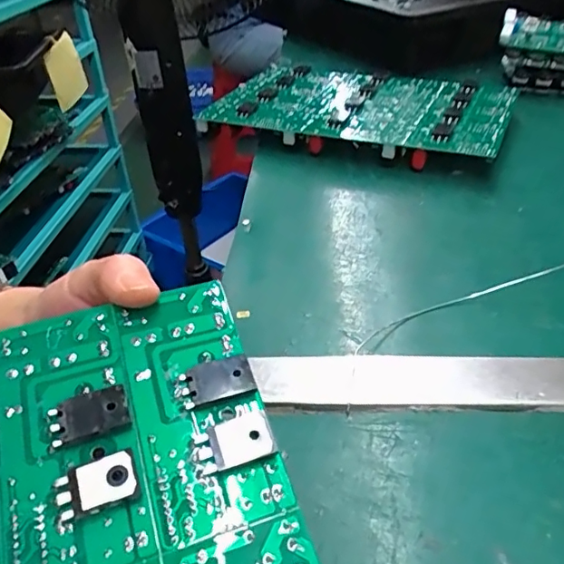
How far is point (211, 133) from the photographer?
0.547m

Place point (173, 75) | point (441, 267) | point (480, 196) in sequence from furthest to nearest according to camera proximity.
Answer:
point (173, 75)
point (480, 196)
point (441, 267)

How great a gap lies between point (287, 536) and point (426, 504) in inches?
3.64

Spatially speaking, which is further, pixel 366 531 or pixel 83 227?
pixel 83 227

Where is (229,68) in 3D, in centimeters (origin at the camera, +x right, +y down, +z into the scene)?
(-18.0, -73.8, 186.7)

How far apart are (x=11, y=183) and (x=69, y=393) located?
84.1 centimetres

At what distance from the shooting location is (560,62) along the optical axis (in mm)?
598

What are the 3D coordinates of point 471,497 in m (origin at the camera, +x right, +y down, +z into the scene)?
(0.083, 0.094, 0.235)

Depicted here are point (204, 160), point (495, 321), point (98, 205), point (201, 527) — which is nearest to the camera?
point (201, 527)

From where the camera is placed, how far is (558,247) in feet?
1.234

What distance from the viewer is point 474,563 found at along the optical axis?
0.696 ft

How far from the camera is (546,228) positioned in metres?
0.396

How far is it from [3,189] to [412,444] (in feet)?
2.784

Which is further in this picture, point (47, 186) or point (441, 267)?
point (47, 186)

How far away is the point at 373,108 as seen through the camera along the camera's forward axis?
1.792 ft

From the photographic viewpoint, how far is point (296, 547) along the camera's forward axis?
0.539 ft

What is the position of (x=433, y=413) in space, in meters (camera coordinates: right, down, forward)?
(0.075, 0.065, 0.268)

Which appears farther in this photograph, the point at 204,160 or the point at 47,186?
the point at 47,186

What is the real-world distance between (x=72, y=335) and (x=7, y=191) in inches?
32.14

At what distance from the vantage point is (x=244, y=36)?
5.628ft

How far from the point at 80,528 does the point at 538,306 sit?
26.8 centimetres

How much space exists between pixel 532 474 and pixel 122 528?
0.178m

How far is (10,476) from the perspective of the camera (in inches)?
6.77
